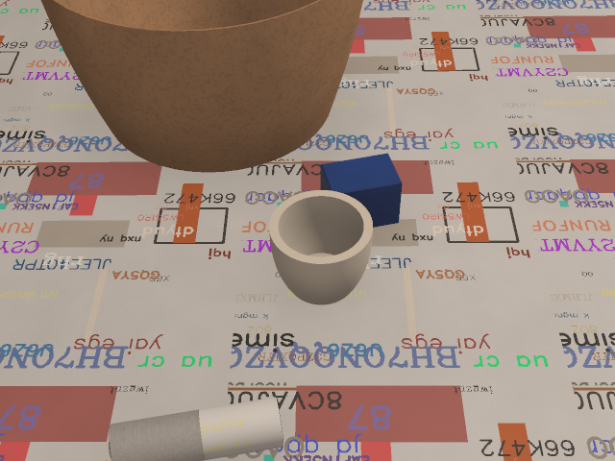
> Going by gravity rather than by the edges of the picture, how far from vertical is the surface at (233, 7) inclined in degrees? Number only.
15
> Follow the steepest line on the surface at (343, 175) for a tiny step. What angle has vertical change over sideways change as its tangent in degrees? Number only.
0
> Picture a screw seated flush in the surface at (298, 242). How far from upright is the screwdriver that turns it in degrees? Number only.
75
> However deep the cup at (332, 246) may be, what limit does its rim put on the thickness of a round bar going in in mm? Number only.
41
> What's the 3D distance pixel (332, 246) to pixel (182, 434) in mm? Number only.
132
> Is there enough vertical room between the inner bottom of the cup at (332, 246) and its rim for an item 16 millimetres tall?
Yes
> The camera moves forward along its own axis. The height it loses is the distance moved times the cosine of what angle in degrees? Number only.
44
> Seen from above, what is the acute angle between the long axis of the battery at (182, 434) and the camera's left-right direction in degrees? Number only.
10
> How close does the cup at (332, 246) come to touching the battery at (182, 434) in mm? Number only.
58
